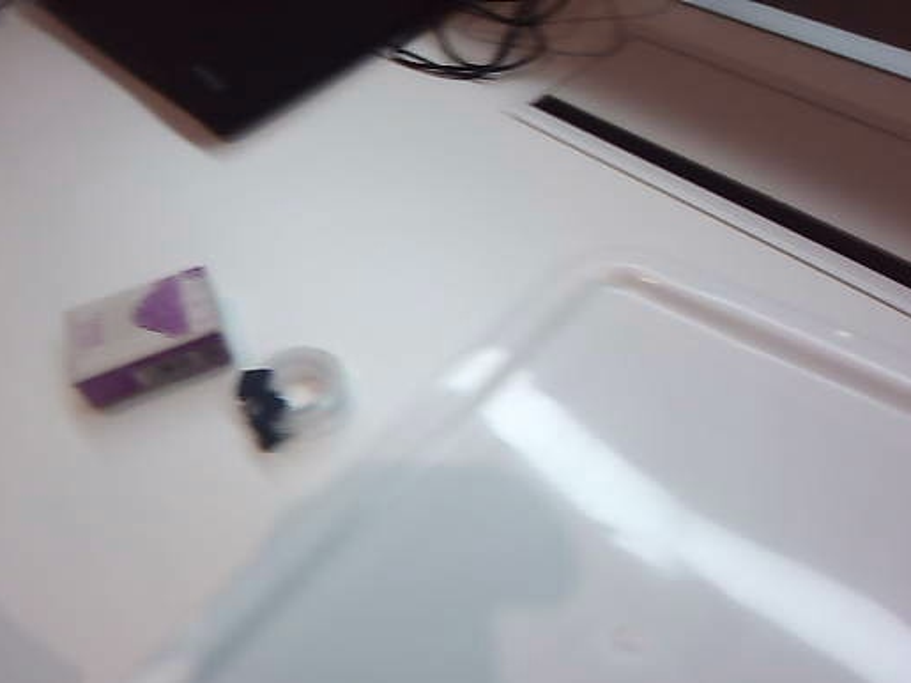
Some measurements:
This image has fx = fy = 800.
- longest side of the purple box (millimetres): 75
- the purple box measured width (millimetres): 54
